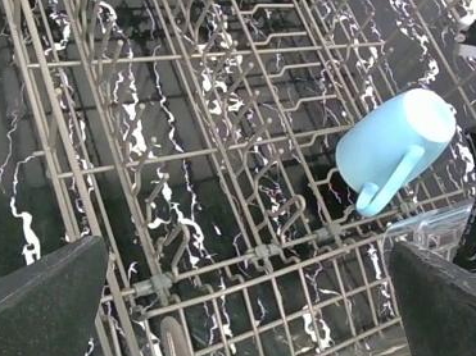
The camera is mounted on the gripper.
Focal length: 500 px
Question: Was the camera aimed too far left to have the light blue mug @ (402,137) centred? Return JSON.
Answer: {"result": "yes"}

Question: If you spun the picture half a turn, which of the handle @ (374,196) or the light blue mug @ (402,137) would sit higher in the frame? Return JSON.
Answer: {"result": "the handle"}

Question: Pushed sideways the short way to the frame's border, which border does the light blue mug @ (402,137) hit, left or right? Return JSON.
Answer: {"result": "right"}

